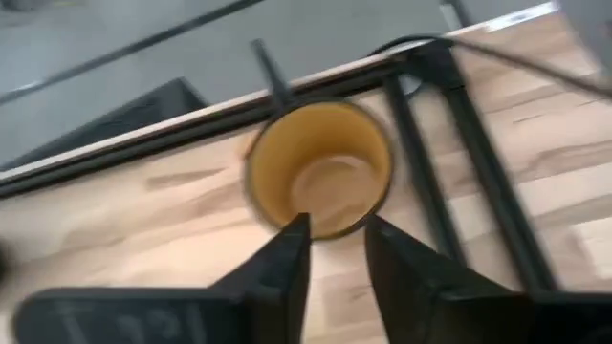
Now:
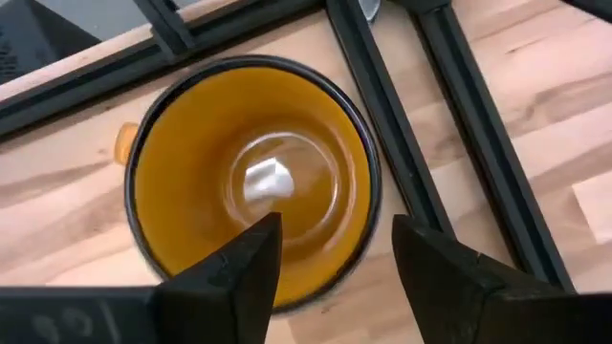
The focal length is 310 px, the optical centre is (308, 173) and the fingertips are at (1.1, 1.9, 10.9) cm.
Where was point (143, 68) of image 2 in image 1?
[258, 113]
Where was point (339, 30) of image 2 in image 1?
[389, 98]
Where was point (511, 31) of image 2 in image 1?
[517, 107]
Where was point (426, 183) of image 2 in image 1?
[445, 204]
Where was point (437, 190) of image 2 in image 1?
[455, 214]
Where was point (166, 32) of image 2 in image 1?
[278, 92]
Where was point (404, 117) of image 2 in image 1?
[431, 155]
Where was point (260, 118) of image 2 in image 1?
[327, 145]
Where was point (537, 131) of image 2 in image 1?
[541, 179]
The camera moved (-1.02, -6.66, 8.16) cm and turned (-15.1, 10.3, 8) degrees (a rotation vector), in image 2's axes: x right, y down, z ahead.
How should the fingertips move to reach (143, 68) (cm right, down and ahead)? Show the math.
Match in image 1: (258, 113)
Lens distortion: small
With the camera's turn undone = (258, 113) rotated by (15.1, -10.3, -8) degrees = (175, 29)
Shift in y = 29 - 68 = -39 px
Pixels from centre = 29 - 173 = -144 px
Depth = (focal length * move down - pixels from centre * move ahead) / shift = (310 * (-6.66) - (-144) * 8.16) / (-39) = (-2064.6 - (-1175.04)) / (-39) = -889.56 / (-39) = 22.8 cm
Right of the camera: about -12.2 cm
Down from the camera: about -7.9 cm
From the fingertips = (right, down, depth) - fingertips = (-12.2, -7.9, 22.8) - (1.1, 1.9, 10.9) = (-13.3, -9.8, 11.9) cm
If I closed now, would that point be between the fingertips? no
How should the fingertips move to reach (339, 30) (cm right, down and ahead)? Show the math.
Match in image 1: (389, 98)
Lens distortion: small
With the camera's turn undone = (389, 98) rotated by (15.1, -10.3, -8) degrees = (319, -1)
Shift in y = -1 - 30 = -31 px
Pixels from centre = -1 - 173 = -174 px
Depth = (focal length * move down - pixels from centre * move ahead) / shift = (310 * (-6.66) - (-174) * 8.16) / (-31) = (-2064.6 - (-1419.84)) / (-31) = -644.76 / (-31) = 20.8 cm
Right of the camera = (x - centre x) * depth / focal length = (339 - 308) * 20.8 / 310 = 2.1 cm
Down from the camera = (y - centre y) * depth / focal length = (30 - 173) * 20.8 / 310 = -9.6 cm
From the fingertips = (right, down, depth) - fingertips = (2.1, -9.6, 20.8) - (1.1, 1.9, 10.9) = (1.0, -11.5, 9.9) cm
If I closed now, would that point be between the fingertips? no
